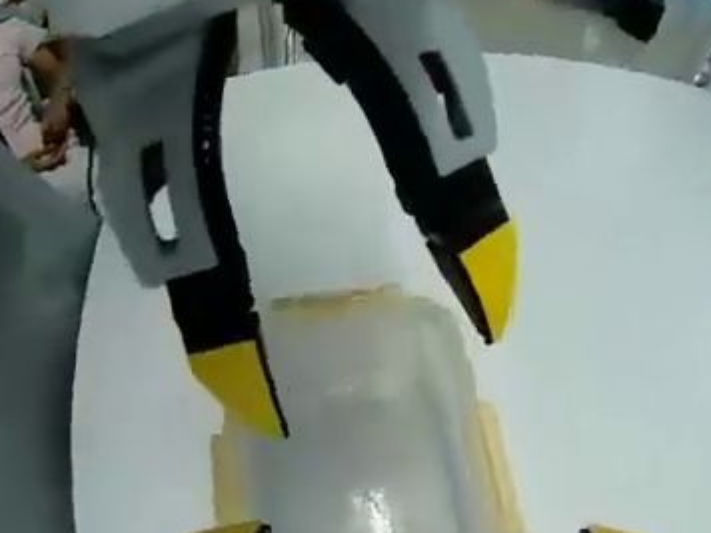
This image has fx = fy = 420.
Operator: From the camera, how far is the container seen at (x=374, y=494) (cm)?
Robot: 20.3
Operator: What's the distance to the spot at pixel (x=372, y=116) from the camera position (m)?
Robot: 0.110
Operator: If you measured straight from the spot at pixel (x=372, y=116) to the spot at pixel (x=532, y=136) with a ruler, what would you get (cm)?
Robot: 36.7
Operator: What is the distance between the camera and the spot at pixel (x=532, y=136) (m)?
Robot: 0.412
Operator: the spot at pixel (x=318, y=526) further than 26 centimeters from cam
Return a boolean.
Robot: false
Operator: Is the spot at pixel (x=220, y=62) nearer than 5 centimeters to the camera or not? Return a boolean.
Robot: false
